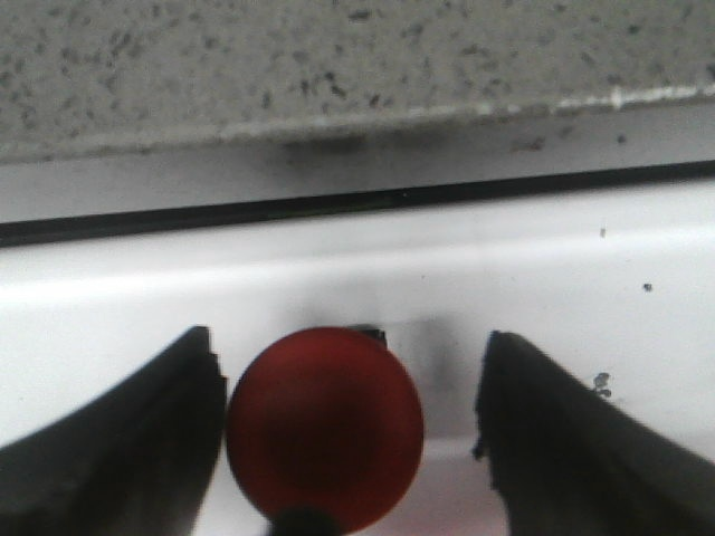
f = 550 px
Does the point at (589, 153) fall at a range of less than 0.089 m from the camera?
No

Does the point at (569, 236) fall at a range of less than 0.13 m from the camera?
No

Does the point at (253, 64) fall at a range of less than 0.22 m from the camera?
Yes

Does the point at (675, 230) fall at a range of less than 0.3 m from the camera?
Yes

